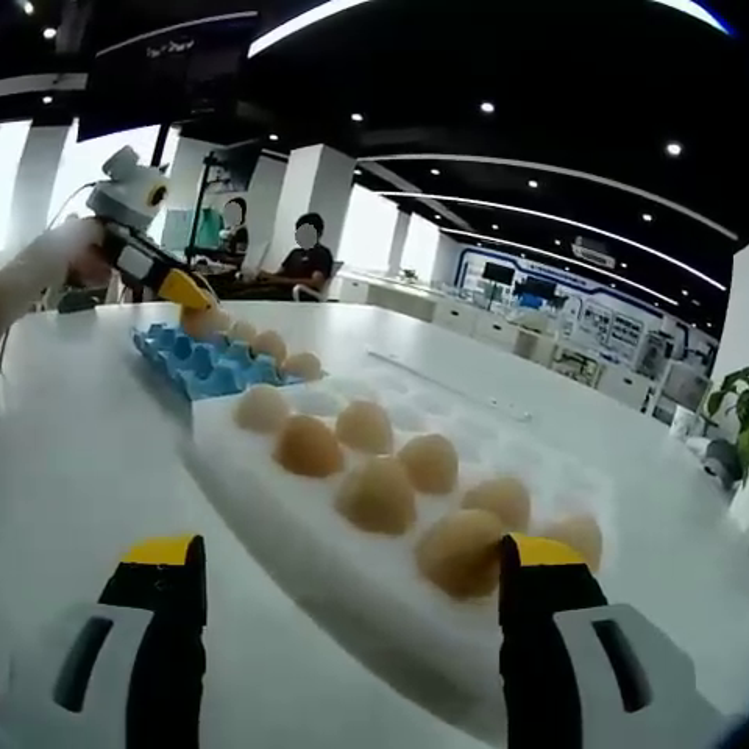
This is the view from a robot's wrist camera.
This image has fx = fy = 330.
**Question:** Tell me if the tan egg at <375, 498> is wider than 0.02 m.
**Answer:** yep

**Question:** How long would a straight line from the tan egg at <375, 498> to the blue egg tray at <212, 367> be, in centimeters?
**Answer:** 21.8 cm

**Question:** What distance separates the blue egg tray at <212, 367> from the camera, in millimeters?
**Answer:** 298 mm

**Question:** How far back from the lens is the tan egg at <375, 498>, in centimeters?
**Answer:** 15.3 cm

